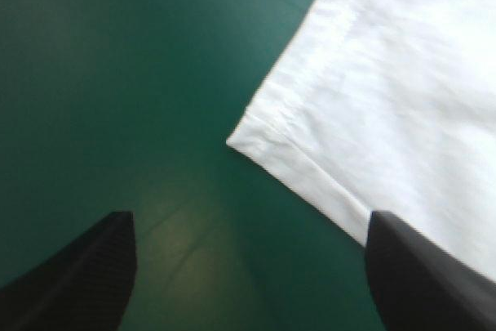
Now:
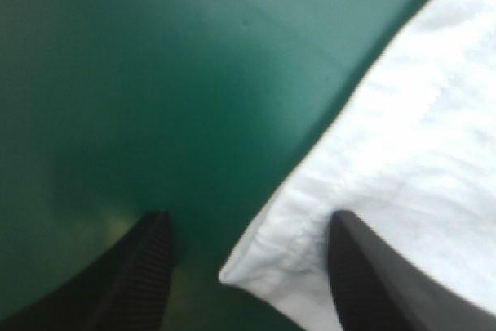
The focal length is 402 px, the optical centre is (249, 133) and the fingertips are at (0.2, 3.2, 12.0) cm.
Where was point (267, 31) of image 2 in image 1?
out of view
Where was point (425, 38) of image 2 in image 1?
out of view
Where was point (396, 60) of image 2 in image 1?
out of view
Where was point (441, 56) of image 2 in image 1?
out of view
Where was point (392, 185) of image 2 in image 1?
[336, 77]
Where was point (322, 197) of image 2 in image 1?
[290, 87]
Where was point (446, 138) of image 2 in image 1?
[367, 44]
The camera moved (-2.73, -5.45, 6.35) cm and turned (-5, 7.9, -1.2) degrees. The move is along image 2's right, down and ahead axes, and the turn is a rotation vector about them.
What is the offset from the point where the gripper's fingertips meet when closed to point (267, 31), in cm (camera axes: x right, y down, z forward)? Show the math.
Match in image 1: out of view, so can't triangulate
Depth by eye: about 10.9 cm
Right of the camera = (x - centre x) * depth / focal length = (267 - 249) * 10.9 / 402 = 0.5 cm
Down from the camera = (y - centre y) * depth / focal length = (31 - 133) * 10.9 / 402 = -2.8 cm
From the fingertips = (right, down, depth) - fingertips = (0.5, -2.8, 10.9) - (0.2, 3.2, 12.0) = (0.3, -6.0, -1.1) cm
Between the fingers? no
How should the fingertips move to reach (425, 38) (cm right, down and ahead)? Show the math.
Match in image 1: out of view, so can't triangulate
Depth by eye: about 10.8 cm
Right of the camera = (x - centre x) * depth / focal length = (425 - 249) * 10.8 / 402 = 4.7 cm
Down from the camera = (y - centre y) * depth / focal length = (38 - 133) * 10.8 / 402 = -2.6 cm
From the fingertips = (right, down, depth) - fingertips = (4.7, -2.6, 10.8) - (0.2, 3.2, 12.0) = (4.5, -5.8, -1.2) cm
Between the fingers? no
